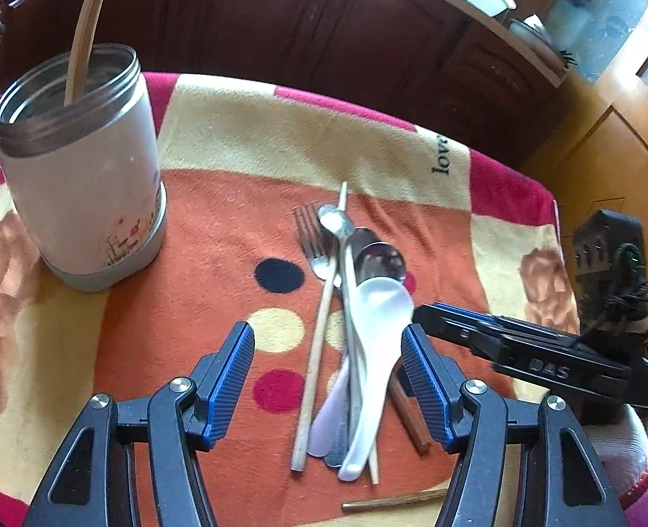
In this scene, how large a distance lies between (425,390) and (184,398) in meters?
0.074

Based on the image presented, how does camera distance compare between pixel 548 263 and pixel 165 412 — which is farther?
pixel 548 263

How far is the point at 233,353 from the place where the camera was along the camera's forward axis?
97 mm

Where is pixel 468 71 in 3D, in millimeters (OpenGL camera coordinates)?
(490, 652, -750)

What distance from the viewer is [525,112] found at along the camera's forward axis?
856 mm

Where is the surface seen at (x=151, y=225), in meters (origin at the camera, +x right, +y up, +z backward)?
(-0.110, 0.024, -0.163)

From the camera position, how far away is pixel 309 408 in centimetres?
16.7

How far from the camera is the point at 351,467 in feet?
0.497

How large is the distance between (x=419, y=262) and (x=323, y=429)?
6.78 inches

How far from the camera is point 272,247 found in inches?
8.66

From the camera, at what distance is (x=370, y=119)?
274mm

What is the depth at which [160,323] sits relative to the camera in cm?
16.3

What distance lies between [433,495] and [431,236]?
241 mm

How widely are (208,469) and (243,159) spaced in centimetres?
23.3

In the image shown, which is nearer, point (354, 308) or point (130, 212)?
point (130, 212)

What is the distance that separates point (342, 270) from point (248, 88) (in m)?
0.188

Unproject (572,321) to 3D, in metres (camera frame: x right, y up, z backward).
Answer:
(0.365, -0.087, -0.310)

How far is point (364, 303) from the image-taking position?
203 mm

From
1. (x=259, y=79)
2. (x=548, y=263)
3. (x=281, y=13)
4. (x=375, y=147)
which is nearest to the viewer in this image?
(x=375, y=147)

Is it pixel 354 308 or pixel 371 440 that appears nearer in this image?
pixel 371 440

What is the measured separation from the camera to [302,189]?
25.1cm

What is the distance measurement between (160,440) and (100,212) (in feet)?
0.387

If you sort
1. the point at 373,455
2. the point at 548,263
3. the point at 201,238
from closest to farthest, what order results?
the point at 373,455, the point at 201,238, the point at 548,263
